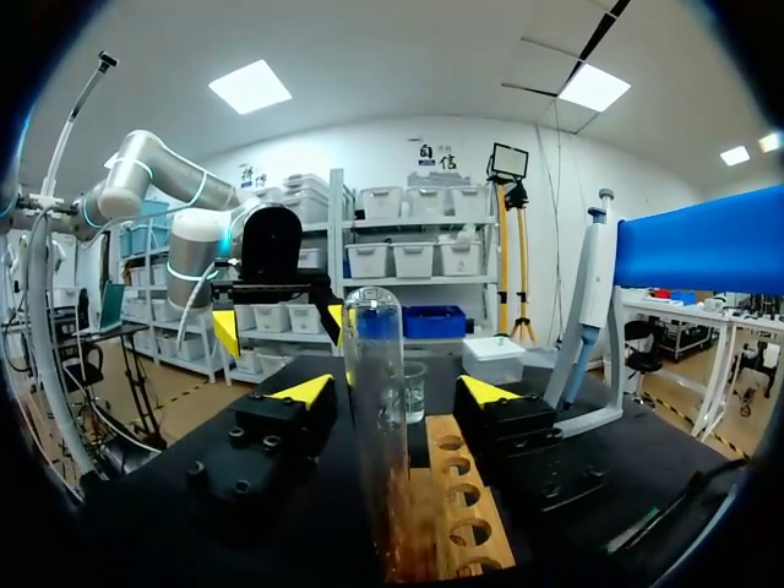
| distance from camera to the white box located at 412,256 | 1.7 meters |
